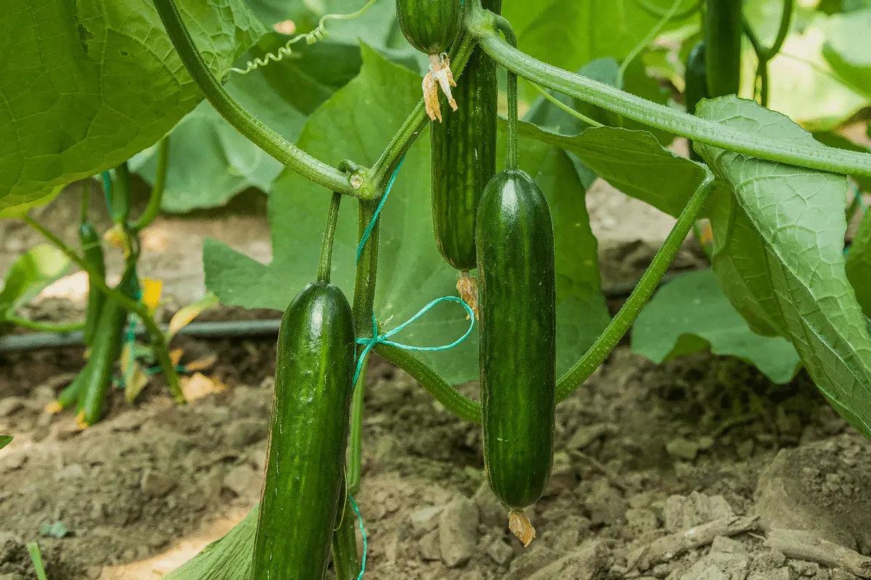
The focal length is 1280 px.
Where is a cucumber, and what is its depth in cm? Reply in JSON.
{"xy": [517, 339], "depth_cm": 54.4}
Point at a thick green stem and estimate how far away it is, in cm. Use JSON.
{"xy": [636, 296], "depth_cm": 60.8}
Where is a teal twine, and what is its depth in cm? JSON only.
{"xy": [401, 326], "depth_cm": 58.9}
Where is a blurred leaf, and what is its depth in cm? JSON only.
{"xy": [406, 228], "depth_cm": 76.0}
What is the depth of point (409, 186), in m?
0.761
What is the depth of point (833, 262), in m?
0.511
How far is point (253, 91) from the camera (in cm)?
99.6
